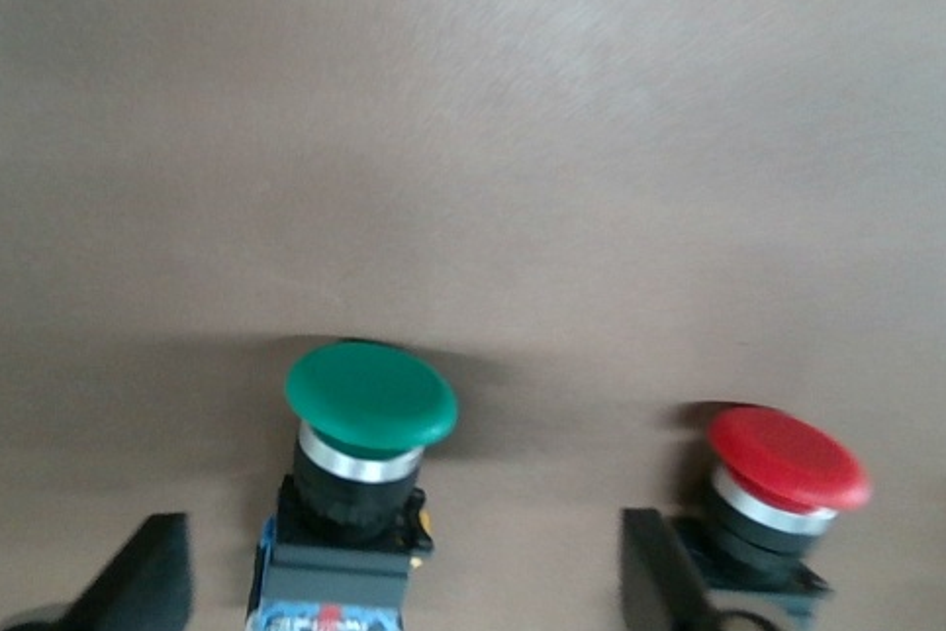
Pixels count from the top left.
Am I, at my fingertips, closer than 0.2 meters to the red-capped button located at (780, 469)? Yes
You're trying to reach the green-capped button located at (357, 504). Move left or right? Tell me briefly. Hmm, left.
